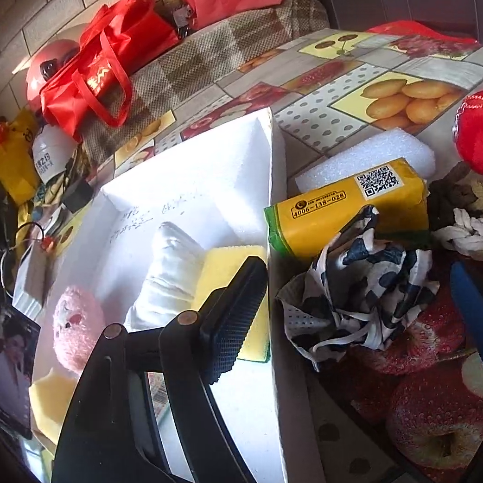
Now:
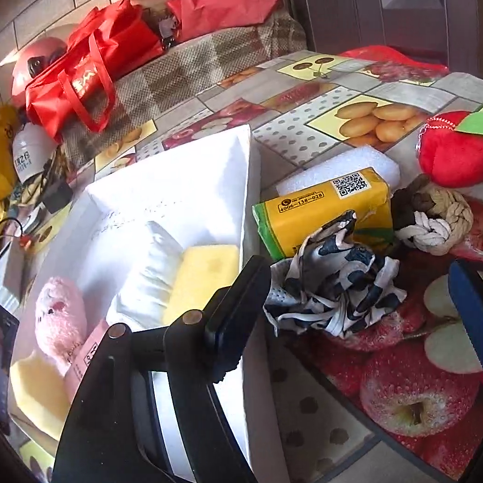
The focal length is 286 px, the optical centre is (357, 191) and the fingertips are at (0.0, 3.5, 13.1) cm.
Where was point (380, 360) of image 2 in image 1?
[411, 385]
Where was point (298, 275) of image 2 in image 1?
[324, 292]
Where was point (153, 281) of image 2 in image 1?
[169, 290]
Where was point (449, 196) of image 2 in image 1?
out of view
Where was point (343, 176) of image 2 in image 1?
[369, 170]
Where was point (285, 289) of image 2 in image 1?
[308, 312]
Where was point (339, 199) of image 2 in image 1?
[364, 199]
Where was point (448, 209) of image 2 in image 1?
out of view
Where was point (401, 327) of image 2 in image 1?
[436, 348]
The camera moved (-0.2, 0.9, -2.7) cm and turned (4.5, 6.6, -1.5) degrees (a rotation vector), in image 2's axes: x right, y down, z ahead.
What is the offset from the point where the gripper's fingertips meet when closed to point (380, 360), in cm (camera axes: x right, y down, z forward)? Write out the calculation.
Same point in image 1: (411, 385)
Lens distortion: too large to triangulate
Depth ≈ 12.4 cm
Right of the camera ≈ 1.1 cm
Down from the camera ≈ 8.4 cm
From the fingertips = (right, down, depth) − fingertips = (1.1, 8.4, 12.4) − (0.0, 3.5, 13.1) = (1.1, 4.9, -0.7) cm
Would closing now pinch that exact spot? no
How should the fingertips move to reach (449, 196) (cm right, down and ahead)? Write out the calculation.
Same point in image 1: out of view, so can't triangulate
Depth ≈ 17.6 cm
Right of the camera ≈ 5.9 cm
Down from the camera ≈ 0.4 cm
From the fingertips = (right, down, depth) − fingertips = (5.9, 0.4, 17.6) − (0.0, 3.5, 13.1) = (5.9, -3.1, 4.5) cm
Would closing now pinch that exact spot? no
